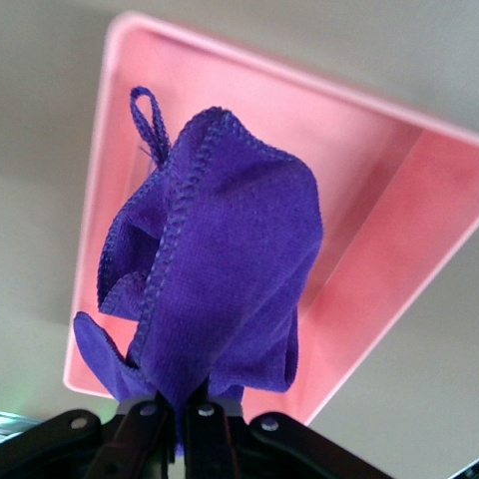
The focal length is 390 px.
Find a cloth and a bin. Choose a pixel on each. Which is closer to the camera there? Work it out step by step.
Cloth: pixel (212, 268), depth ≈ 15.6 cm
Bin: pixel (390, 199), depth ≈ 33.1 cm
Compare the depths: 15.6 < 33.1
Answer: cloth
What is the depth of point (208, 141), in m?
0.16
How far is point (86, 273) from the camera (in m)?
0.29
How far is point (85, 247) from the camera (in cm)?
26.3
